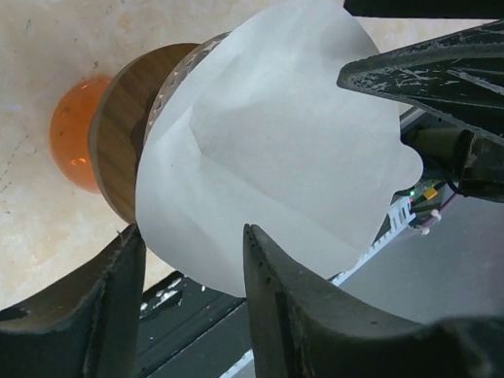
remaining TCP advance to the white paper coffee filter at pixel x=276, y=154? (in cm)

2.3

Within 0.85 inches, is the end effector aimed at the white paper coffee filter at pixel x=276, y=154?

no

